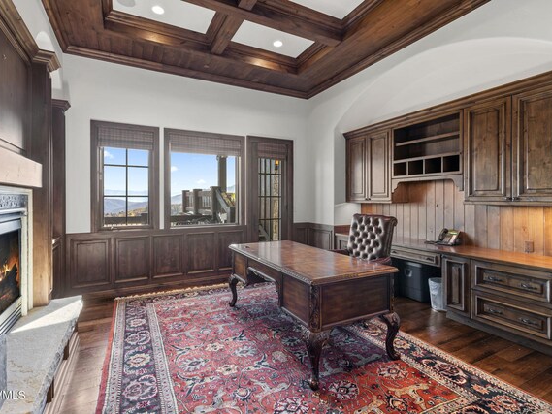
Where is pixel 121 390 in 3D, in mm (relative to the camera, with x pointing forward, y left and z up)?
(1936, 1044, -1239)

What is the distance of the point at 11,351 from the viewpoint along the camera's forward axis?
5.40 feet

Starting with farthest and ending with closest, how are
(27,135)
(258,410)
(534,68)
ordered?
(534,68), (27,135), (258,410)

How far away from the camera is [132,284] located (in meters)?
4.02

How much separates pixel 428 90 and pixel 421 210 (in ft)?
5.29

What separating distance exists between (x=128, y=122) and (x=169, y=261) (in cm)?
206

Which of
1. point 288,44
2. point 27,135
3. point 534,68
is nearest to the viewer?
point 27,135

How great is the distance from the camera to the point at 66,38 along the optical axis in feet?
11.2

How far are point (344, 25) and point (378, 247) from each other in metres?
2.59

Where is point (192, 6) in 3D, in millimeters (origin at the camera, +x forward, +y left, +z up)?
(3075, 891, 2136)

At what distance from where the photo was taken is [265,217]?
5164mm

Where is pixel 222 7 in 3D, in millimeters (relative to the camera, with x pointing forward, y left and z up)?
(2833, 524, 1951)

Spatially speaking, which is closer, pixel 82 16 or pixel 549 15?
pixel 549 15

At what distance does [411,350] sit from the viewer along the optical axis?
2528 millimetres

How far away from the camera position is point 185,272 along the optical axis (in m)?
4.40

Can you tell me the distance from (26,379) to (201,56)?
3.79 meters

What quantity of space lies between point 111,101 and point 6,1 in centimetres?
231

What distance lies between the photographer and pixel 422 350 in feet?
8.30

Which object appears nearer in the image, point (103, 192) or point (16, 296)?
point (16, 296)

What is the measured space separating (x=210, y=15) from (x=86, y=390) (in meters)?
3.68

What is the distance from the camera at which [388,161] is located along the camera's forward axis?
14.0 ft

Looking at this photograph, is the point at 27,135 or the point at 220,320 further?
the point at 220,320

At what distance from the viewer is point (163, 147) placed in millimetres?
4220
